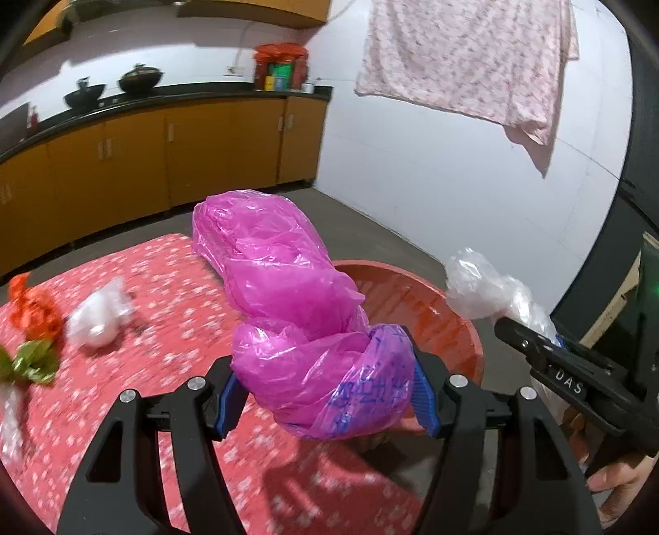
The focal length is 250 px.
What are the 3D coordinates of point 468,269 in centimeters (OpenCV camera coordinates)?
(9.3, 0.2, 15.1)

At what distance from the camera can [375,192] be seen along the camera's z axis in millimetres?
1604

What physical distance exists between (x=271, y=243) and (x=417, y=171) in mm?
1445

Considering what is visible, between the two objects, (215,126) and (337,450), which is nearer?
(337,450)

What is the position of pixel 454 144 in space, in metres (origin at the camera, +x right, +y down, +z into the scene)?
(0.654, -0.641, 1.100)

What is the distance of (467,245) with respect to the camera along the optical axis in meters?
1.242

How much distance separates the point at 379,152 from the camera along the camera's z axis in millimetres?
1469

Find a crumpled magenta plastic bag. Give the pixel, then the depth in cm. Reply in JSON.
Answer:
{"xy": [297, 313], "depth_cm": 8.9}

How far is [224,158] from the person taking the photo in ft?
4.592

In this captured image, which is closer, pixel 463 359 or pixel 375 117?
pixel 463 359

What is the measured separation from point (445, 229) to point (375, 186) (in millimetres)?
547

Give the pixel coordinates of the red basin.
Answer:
(457, 317)

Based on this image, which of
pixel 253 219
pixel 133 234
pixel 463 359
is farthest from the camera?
pixel 133 234

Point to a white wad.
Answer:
(97, 315)

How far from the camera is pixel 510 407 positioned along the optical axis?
5.8 cm

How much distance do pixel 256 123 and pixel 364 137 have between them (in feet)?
2.327

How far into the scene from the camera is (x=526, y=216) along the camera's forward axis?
3.066 feet

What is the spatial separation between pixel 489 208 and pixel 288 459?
132.7 centimetres

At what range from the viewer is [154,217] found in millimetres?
1328

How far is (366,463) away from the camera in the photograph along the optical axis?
166 mm
